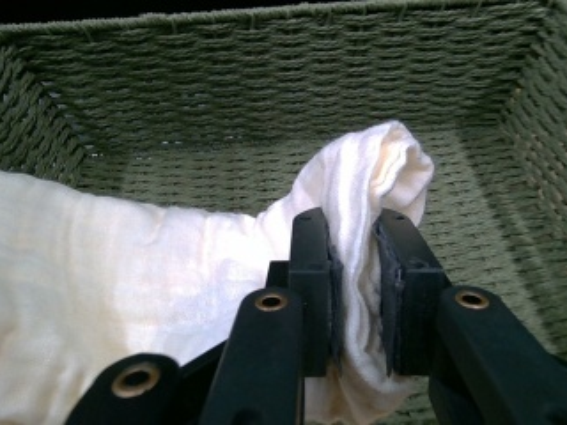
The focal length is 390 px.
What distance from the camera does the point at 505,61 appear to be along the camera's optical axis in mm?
290

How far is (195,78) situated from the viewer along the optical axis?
29.2 cm

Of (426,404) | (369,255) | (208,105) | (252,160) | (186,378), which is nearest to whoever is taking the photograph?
(186,378)

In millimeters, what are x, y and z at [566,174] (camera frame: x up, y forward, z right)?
(27, 256, 201)

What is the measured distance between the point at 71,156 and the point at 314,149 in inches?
7.83

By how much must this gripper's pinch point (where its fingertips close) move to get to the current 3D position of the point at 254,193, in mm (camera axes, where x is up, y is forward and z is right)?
(21, 203, -41)

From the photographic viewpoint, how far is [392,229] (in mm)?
86

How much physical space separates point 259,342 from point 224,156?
294mm

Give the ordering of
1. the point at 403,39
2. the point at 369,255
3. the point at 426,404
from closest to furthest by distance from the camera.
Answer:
the point at 369,255 < the point at 426,404 < the point at 403,39

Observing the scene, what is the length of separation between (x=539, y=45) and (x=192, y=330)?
1.049ft

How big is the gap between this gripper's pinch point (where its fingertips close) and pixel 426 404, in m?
0.157

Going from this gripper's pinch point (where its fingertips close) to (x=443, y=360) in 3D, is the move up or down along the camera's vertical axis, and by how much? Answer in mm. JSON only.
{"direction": "down", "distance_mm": 20}

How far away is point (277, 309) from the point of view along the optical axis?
0.215 ft

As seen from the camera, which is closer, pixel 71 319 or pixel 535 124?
pixel 71 319

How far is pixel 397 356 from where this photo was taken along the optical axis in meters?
0.075

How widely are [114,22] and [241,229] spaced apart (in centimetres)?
22.2

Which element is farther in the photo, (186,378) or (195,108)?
(195,108)

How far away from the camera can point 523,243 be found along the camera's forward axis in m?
0.267

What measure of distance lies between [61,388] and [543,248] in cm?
29.5

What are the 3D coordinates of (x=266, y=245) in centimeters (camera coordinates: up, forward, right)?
(-0.8, 10.1, -0.4)

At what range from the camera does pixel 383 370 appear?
7.8cm

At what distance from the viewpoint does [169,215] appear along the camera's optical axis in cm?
11.0

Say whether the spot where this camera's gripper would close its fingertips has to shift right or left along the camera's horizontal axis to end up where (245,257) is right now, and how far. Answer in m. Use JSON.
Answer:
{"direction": "left", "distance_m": 0.028}

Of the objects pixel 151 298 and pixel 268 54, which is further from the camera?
pixel 268 54

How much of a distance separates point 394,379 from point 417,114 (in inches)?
11.60

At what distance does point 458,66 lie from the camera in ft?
0.961

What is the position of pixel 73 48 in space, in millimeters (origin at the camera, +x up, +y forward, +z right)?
(110, 270, -140)
